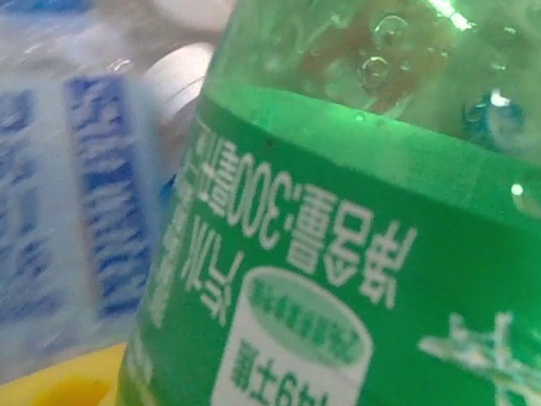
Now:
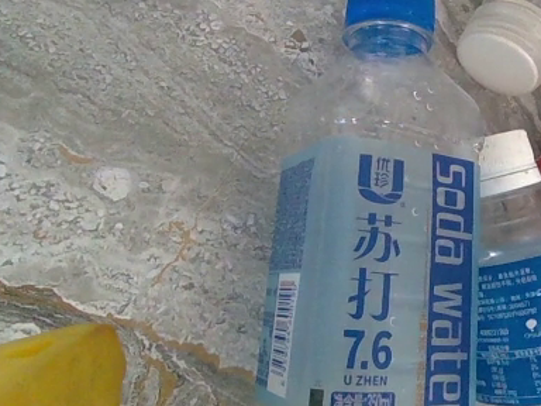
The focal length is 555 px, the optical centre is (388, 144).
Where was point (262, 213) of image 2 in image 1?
out of view
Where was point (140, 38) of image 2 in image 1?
out of view
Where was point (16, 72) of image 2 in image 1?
out of view
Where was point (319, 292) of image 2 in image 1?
out of view
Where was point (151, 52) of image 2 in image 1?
out of view
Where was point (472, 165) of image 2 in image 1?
[118, 80]
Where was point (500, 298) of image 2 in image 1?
hidden
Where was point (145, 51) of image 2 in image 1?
out of view
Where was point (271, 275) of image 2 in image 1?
out of view
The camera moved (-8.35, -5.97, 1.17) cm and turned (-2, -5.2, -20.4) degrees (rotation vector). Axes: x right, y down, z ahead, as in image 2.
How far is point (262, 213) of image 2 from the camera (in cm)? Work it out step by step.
Match in image 1: out of view, so can't triangulate
Depth ≈ 19.1 cm
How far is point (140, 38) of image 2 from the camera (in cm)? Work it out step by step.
Match in image 1: out of view, so can't triangulate
Depth ≈ 18.2 cm
